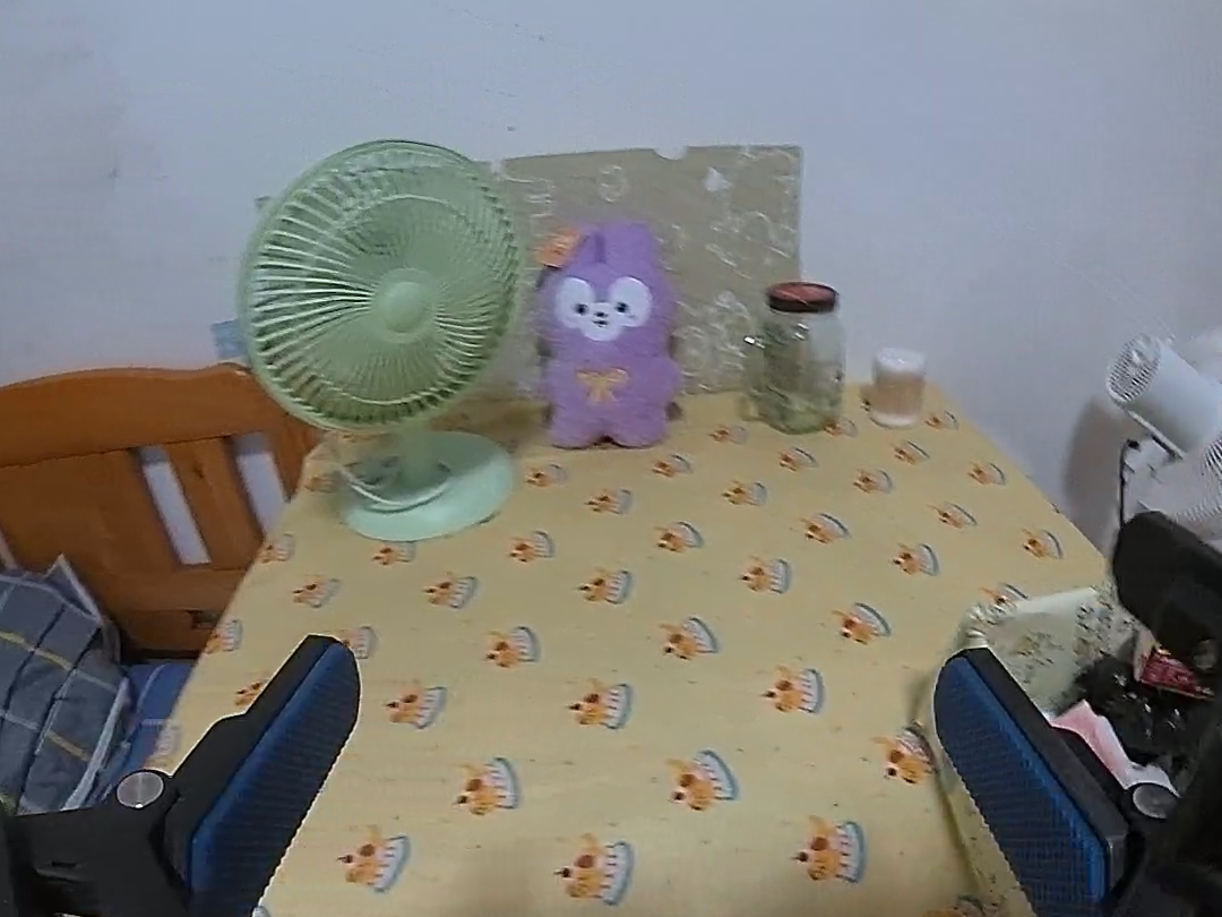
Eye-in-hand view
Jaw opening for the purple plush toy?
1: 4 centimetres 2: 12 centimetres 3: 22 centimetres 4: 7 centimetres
2: 12 centimetres
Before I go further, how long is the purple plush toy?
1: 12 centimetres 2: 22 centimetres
2: 22 centimetres
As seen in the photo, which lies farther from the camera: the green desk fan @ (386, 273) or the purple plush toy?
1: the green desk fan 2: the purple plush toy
2: the purple plush toy
